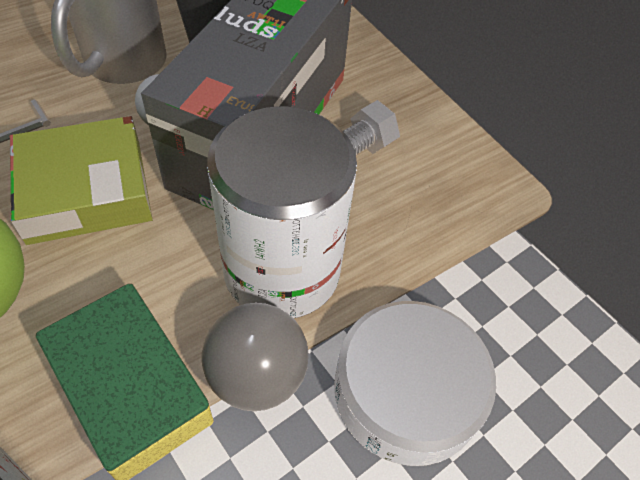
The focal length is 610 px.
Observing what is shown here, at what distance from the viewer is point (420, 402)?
0.310 meters

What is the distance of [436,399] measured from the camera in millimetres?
311

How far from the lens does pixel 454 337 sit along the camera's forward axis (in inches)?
13.07

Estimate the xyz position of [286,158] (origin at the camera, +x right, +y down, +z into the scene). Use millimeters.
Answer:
(-16, -40, 295)

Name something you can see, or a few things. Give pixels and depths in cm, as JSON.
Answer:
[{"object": "sponge", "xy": [125, 382], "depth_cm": 30.8}, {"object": "can", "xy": [282, 206], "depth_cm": 27.9}]

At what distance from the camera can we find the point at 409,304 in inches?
13.47

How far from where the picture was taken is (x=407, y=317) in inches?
13.28

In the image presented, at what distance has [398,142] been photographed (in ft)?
1.501

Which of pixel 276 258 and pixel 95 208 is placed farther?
pixel 95 208

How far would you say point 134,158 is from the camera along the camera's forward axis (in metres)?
0.397

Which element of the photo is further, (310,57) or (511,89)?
(511,89)

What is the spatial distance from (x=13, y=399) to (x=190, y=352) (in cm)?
9.7

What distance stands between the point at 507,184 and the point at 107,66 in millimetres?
314

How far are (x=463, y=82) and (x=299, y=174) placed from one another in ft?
5.376

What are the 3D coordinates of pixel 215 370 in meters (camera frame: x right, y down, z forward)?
(-0.052, 0.065, 0.301)

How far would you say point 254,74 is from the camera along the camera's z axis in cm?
36.1

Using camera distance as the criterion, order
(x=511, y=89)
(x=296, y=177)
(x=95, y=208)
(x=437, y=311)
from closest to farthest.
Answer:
(x=296, y=177) → (x=437, y=311) → (x=95, y=208) → (x=511, y=89)

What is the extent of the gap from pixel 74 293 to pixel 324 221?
176 mm
